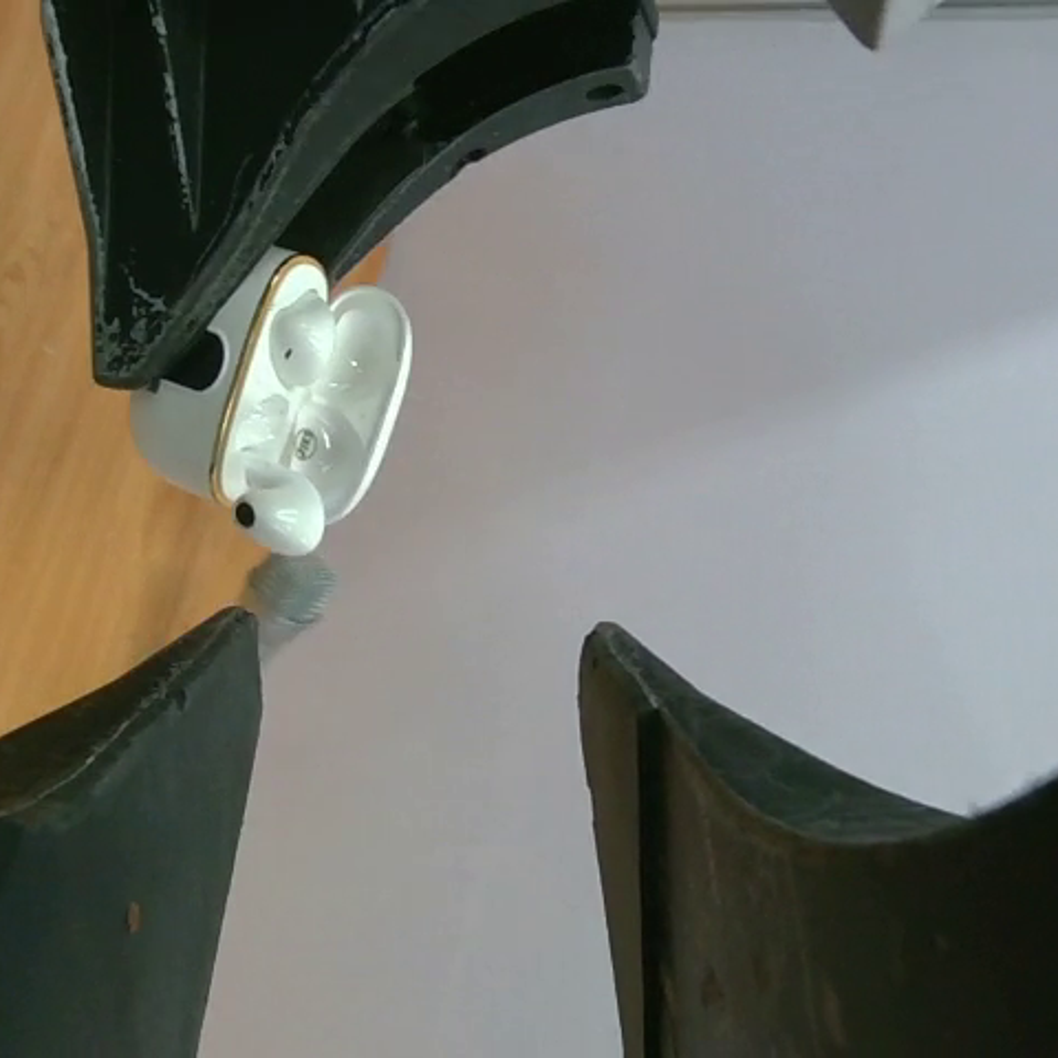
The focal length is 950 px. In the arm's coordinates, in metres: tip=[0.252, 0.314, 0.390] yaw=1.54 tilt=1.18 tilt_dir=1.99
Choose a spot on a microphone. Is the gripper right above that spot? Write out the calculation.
Microphone: at (292, 578)
Going straight down, the gripper lands: left of the image
Offset right in the image ≈ 0.278 m
Offset up in the image ≈ -0.187 m
Image right, in the arm's axes = (cos(yaw), sin(yaw)) = (cos(1.54), sin(1.54)) = (0.031, 1.000)
Image up, in the arm's axes = (-sin(yaw), cos(yaw)) = (-1.000, 0.031)
Move = offset right × image right + offset up × image up = 0.278 × (0.031, 1.000) + (-0.187) × (-1.000, 0.031) = (0.196, 0.272) m
Goal = tip + move = (0.252, 0.314) + (0.196, 0.272) = (0.448, 0.586) m
Length of the move = √(0.196² + 0.272²) = 0.335 m
Lined up (within 0.02 m)? 0.335 ≥ 0.02, so no
